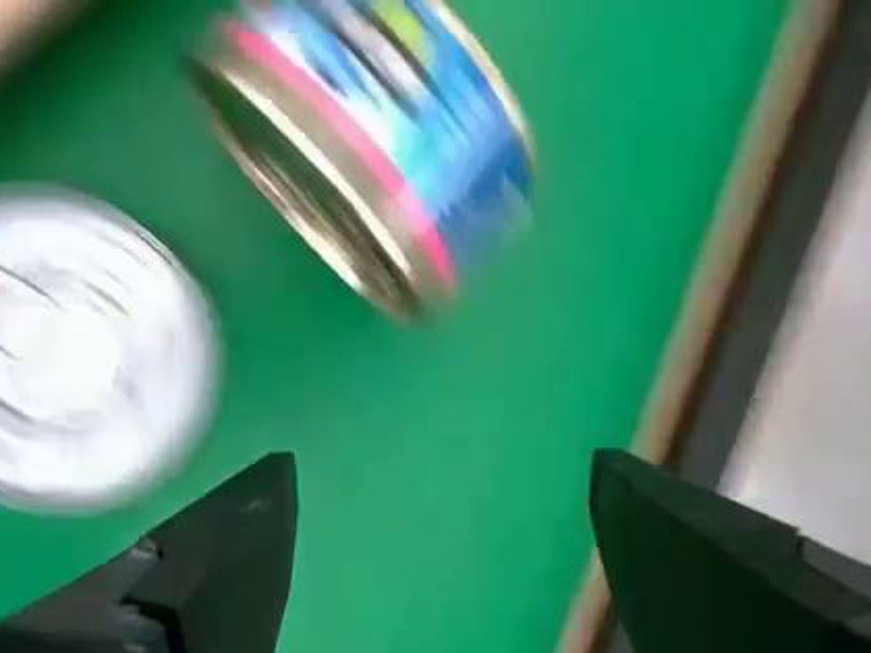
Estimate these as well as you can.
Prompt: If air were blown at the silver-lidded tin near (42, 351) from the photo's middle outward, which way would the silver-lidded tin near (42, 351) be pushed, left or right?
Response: left

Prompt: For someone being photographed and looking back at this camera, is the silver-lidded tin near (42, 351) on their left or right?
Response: right

